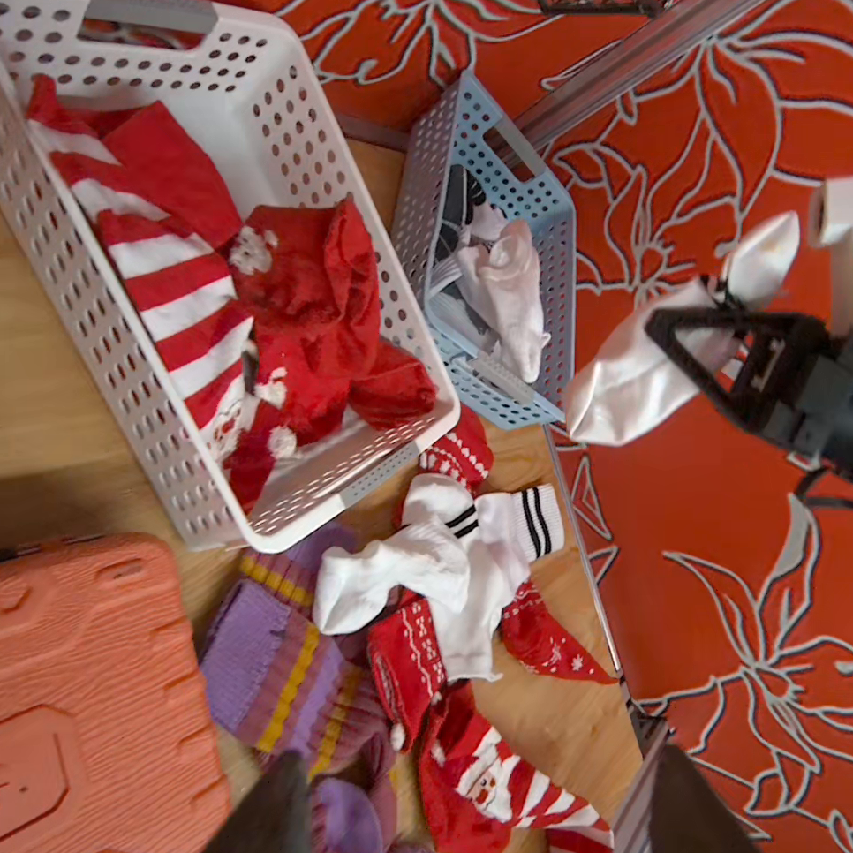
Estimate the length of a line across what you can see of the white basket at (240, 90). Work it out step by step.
Real size ~ 22.0 cm
Opposite edges: (50, 296), (344, 138)
Apparent size = sqrt((344 - 50)**2 + (296 - 138)**2) = 334 px
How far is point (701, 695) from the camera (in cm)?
76.1
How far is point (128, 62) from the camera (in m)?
0.365
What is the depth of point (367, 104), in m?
0.596
